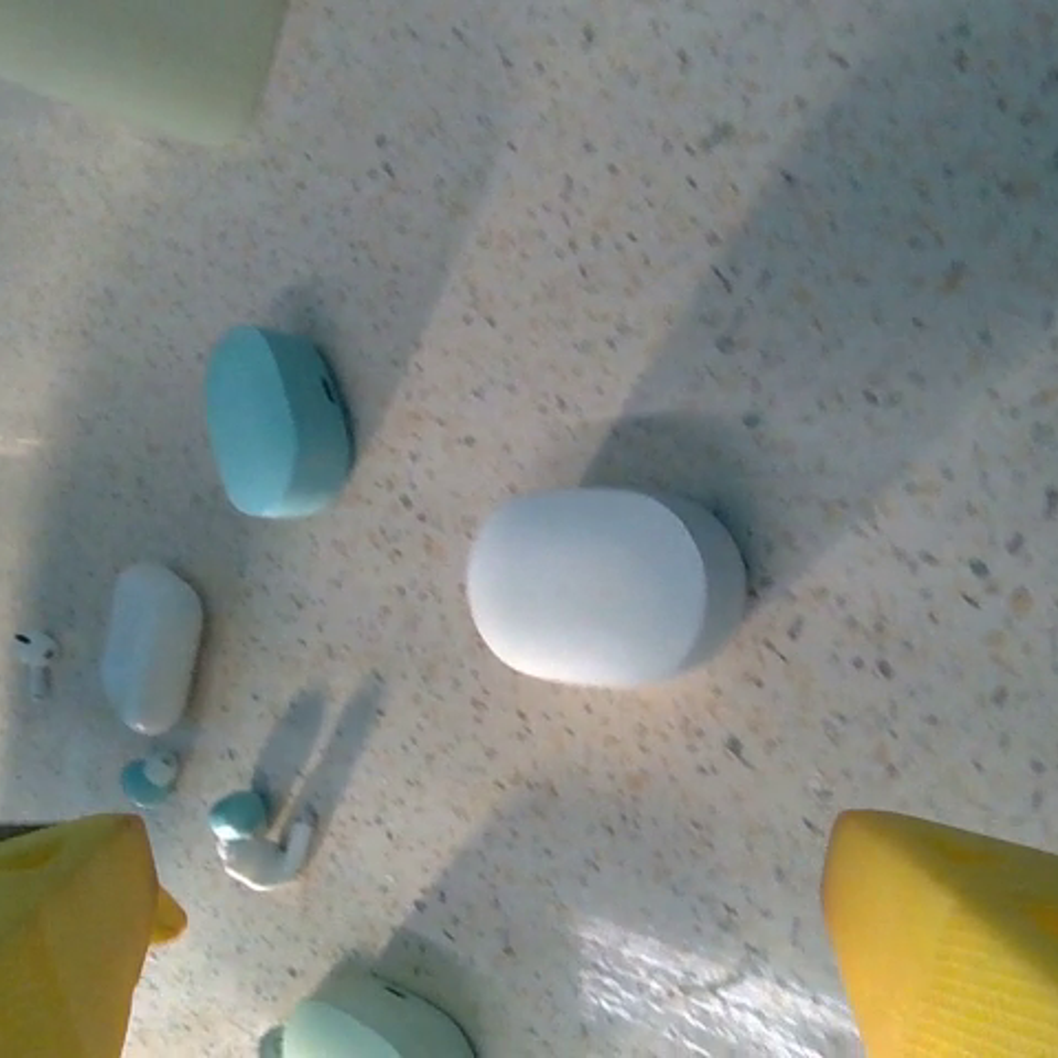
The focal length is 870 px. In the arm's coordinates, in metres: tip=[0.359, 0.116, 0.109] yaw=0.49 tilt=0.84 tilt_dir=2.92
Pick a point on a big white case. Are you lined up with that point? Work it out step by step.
Big white case: at (605, 583)
Spot straight below the gripper: (818, 729)
Gap right in the image ≈ -0.031 m
Gap up in the image ≈ 0.030 m
Image right, in the arm's axes = (cos(yaw), sin(yaw)) = (cos(0.49), sin(0.49)) = (0.882, 0.471)
Image up, in the arm's axes = (-sin(yaw), cos(yaw)) = (-0.471, 0.882)
Move = gap right × image right + gap up × image up = -0.031 × (0.882, 0.471) + 0.030 × (-0.471, 0.882) = (-0.041, 0.012) m
New position = tip + move = (0.359, 0.116) + (-0.041, 0.012) = (0.318, 0.128) m
Distance to move = √((-0.041)² + 0.012²) = 0.043 m
Lined up (within 0.02 m)? 0.043 ≥ 0.02, so no
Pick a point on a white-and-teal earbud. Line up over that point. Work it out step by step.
White-and-teal earbud: at (263, 843)
Spot straight below the gripper: (818, 729)
Gap right in the image ≈ -0.174 m
Gap up in the image ≈ -0.052 m
Image right, in the arm's axes = (cos(yaw), sin(yaw)) = (cos(0.49), sin(0.49)) = (0.882, 0.471)
Image up, in the arm's axes = (-sin(yaw), cos(yaw)) = (-0.471, 0.882)
Move = gap right × image right + gap up × image up = -0.174 × (0.882, 0.471) + (-0.052) × (-0.471, 0.882) = (-0.129, -0.128) m
New position = tip + move = (0.359, 0.116) + (-0.129, -0.128) = (0.230, -0.012) m
Distance to move = √((-0.129)² + (-0.128)²) = 0.182 m
Already lined up (within 0.02 m)? 0.182 ≥ 0.02, so no
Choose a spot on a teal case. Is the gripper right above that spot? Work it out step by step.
Teal case: at (278, 419)
Spot straight below the gripper: (818, 729)
Gap right in the image ≈ -0.138 m
Gap up in the image ≈ 0.076 m
Image right, in the arm's axes = (cos(yaw), sin(yaw)) = (cos(0.49), sin(0.49)) = (0.882, 0.471)
Image up, in the arm's axes = (-sin(yaw), cos(yaw)) = (-0.471, 0.882)
Move = gap right × image right + gap up × image up = -0.138 × (0.882, 0.471) + 0.076 × (-0.471, 0.882) = (-0.158, 0.002) m
New position = tip + move = (0.359, 0.116) + (-0.158, 0.002) = (0.201, 0.118) m
Distance to move = √((-0.158)² + 0.002²) = 0.158 m
Lined up (within 0.02 m)? 0.158 ≥ 0.02, so no
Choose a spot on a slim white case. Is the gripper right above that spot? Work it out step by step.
Slim white case: at (153, 644)
Spot straight below the gripper: (818, 729)
Gap right in the image ≈ -0.224 m
Gap up in the image ≈ 0.009 m
Image right, in the arm's axes = (cos(yaw), sin(yaw)) = (cos(0.49), sin(0.49)) = (0.882, 0.471)
Image up, in the arm's axes = (-sin(yaw), cos(yaw)) = (-0.471, 0.882)
Move = gap right × image right + gap up × image up = -0.224 × (0.882, 0.471) + 0.009 × (-0.471, 0.882) = (-0.202, -0.098) m
New position = tip + move = (0.359, 0.116) + (-0.202, -0.098) = (0.157, 0.018) m
Distance to move = √((-0.202)² + (-0.098)²) = 0.225 m
Lined up (within 0.02 m)? 0.225 ≥ 0.02, so no
